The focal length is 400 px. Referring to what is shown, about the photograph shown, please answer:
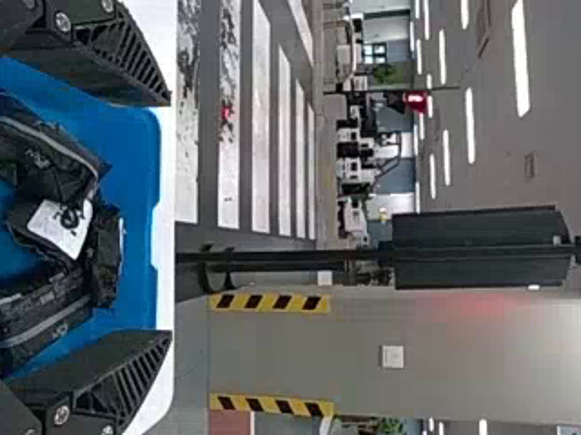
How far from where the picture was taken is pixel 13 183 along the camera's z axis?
39.1 centimetres

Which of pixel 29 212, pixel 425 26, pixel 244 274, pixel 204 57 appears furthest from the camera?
pixel 425 26

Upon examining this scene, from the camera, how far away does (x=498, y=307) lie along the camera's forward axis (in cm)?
219.4

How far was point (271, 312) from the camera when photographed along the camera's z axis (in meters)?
2.486

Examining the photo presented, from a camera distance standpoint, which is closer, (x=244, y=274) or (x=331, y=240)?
(x=244, y=274)

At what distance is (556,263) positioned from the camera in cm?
155.7

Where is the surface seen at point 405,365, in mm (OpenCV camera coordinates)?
(682, 873, 2284)

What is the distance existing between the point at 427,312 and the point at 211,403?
1462 mm

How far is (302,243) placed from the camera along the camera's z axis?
5.697 meters

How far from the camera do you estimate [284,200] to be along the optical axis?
4685 mm

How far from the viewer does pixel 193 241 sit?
2.441 meters

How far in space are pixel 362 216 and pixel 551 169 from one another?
212.26 inches

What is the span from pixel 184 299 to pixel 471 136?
560.6 centimetres

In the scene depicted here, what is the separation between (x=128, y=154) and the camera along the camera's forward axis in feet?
1.720

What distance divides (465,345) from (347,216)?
22.073ft

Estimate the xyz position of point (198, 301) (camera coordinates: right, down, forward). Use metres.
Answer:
(-0.557, 0.518, 2.459)

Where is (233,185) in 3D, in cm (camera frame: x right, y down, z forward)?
(-43.5, -24.7, 308.1)

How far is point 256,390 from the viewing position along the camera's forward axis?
246.3 cm

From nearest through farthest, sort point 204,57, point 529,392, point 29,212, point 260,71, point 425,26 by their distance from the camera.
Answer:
point 29,212
point 529,392
point 204,57
point 260,71
point 425,26

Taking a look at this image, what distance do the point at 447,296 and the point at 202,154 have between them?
5.772 feet

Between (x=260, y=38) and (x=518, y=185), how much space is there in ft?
10.736

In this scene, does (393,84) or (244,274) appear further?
(393,84)

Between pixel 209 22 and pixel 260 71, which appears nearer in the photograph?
pixel 209 22
